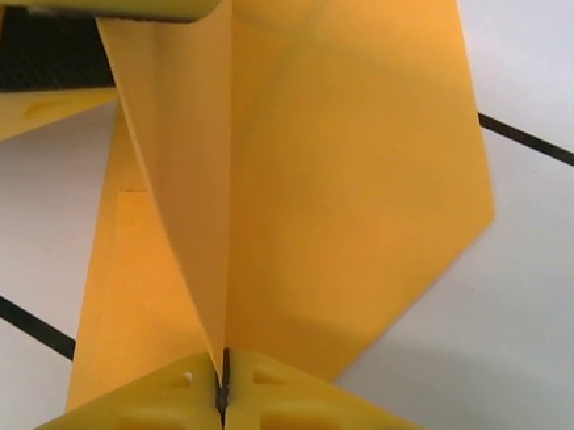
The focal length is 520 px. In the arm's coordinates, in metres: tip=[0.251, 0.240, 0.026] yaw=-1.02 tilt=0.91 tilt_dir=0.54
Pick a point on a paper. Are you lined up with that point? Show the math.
Paper: at (357, 174)
Going straight down, the gripper lands at: (222, 393)
Gap right in the image ≈ 0.035 m
Gap up in the image ≈ 0.051 m
Image right, in the arm's axes = (cos(yaw), sin(yaw)) = (cos(-1.02), sin(-1.02)) = (0.523, -0.852)
Image up, in the arm's axes = (-sin(yaw), cos(yaw)) = (0.852, 0.523)
Move = gap right * image right + gap up * image up = 0.035 * (0.523, -0.852) + 0.051 * (0.852, 0.523) = (0.062, -0.003) m
New position = tip + move = (0.251, 0.240) + (0.062, -0.003) = (0.313, 0.237) m
Length of the move = sqrt(0.062^2 + (-0.003)^2) = 0.062 m
Lined up (within 0.02 m)? 0.062 >= 0.02, so no
